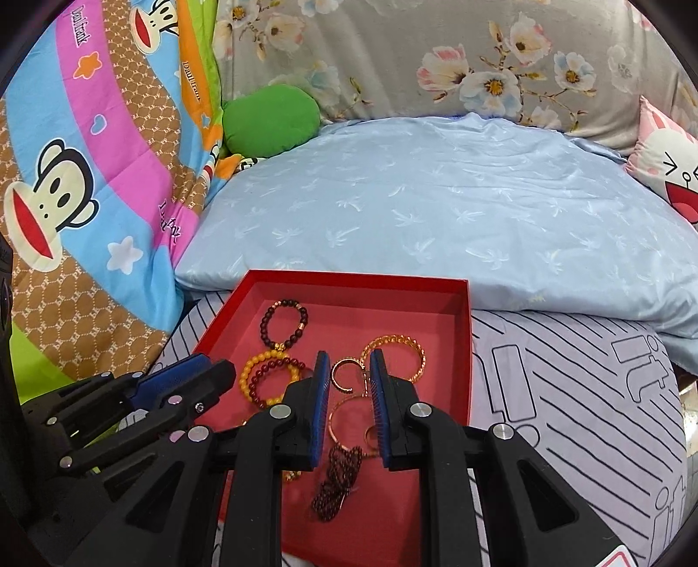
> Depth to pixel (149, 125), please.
approximately 35.3 cm
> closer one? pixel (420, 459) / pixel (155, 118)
pixel (420, 459)
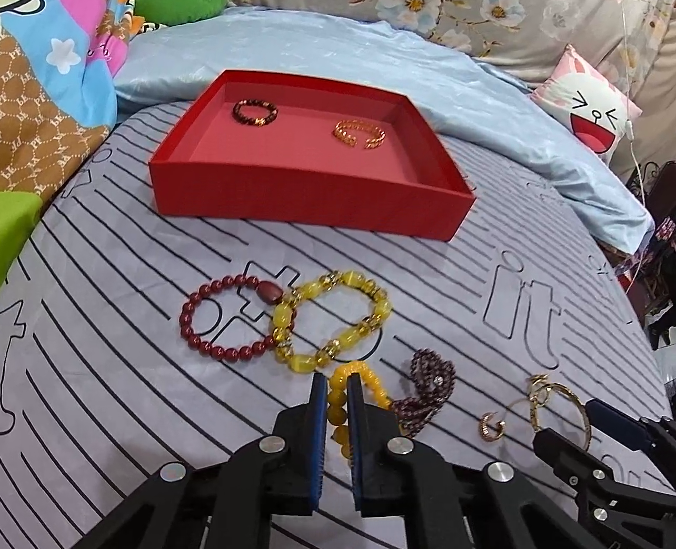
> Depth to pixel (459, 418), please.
approximately 16.8 cm
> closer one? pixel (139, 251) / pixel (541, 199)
pixel (139, 251)
